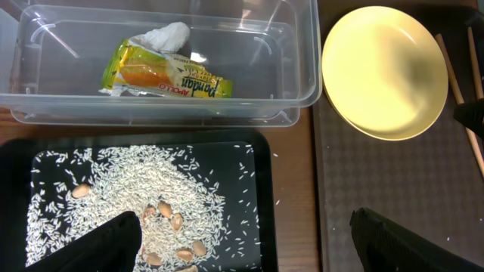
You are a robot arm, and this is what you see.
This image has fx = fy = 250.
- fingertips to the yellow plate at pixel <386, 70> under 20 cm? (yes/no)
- No
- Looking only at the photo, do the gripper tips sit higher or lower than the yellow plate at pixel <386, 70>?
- Lower
